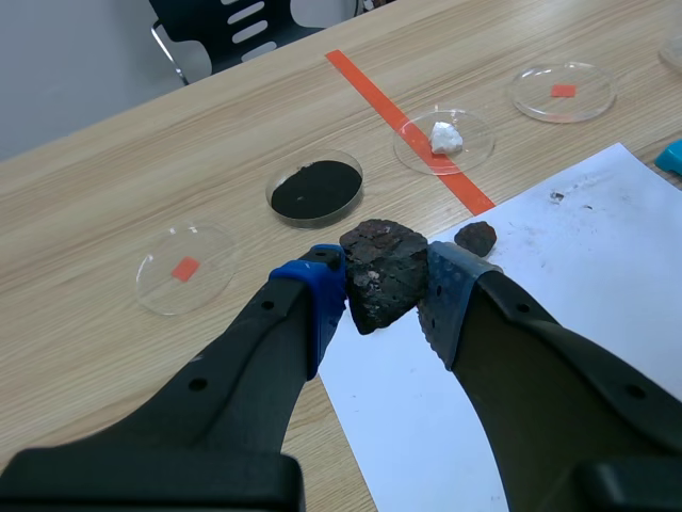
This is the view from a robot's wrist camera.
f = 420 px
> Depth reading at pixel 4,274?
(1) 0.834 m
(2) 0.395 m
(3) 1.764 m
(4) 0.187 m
2
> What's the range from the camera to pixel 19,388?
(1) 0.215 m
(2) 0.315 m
2
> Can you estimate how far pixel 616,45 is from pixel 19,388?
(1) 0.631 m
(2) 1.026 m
1
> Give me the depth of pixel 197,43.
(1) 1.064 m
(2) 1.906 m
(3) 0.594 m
1
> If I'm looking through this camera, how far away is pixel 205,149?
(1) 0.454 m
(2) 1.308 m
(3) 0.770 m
1
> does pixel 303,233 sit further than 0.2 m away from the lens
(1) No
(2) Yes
2
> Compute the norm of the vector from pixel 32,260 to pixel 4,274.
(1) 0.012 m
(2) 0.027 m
2
